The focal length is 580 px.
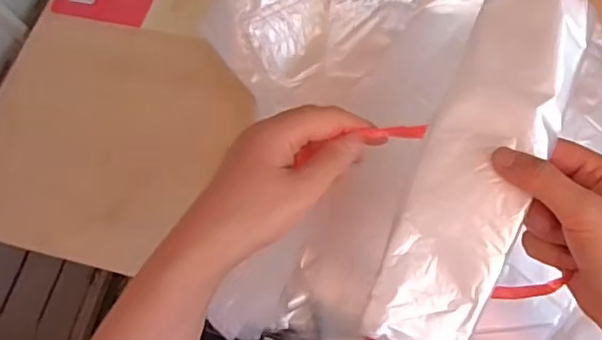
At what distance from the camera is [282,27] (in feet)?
1.589

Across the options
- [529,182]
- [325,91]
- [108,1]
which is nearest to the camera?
[529,182]

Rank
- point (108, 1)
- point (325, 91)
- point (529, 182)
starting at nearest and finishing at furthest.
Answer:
point (529, 182), point (325, 91), point (108, 1)

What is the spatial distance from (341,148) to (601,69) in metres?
0.258

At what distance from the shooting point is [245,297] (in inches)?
18.59

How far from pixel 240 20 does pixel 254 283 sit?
8.63 inches

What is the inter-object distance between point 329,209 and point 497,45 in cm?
18.4

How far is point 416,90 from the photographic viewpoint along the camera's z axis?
1.508 ft

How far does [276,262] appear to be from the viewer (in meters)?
0.461

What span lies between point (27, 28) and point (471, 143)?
49.8 centimetres

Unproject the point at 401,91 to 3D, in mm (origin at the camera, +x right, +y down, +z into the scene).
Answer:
(83, -64, 465)

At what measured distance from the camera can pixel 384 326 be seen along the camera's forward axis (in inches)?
13.32

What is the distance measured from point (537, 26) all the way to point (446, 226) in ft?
0.440

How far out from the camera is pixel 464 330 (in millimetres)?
335

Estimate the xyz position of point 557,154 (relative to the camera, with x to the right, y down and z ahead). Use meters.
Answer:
(0.154, -0.009, 0.329)

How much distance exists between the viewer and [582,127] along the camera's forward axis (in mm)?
441

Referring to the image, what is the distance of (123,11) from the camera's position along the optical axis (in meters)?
0.606

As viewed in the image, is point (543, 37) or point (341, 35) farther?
point (341, 35)

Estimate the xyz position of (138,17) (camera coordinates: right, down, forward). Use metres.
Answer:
(-0.163, -0.156, 0.604)

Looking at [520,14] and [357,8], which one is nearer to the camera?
[520,14]

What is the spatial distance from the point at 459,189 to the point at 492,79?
71mm

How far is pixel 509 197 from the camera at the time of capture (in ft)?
1.074

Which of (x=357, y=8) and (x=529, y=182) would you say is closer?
(x=529, y=182)
